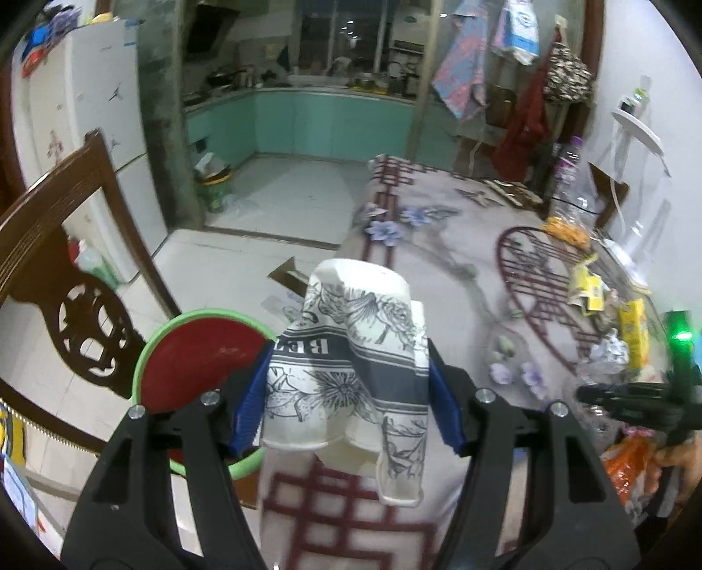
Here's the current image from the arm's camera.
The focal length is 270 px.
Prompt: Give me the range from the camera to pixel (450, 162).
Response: 118.1 centimeters

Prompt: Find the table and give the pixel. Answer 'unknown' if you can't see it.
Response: (439, 246)

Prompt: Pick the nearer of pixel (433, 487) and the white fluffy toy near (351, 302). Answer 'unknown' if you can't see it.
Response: unknown

